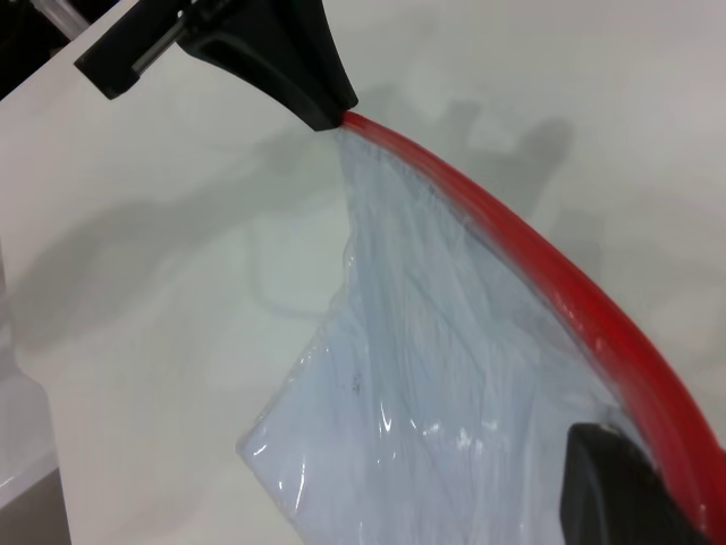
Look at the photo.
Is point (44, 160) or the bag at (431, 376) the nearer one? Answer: The bag at (431, 376), it seems.
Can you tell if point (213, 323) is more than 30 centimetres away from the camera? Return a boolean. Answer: True
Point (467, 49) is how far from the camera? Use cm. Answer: It's roughly 47.1 centimetres from the lens.
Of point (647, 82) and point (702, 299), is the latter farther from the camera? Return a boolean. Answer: False
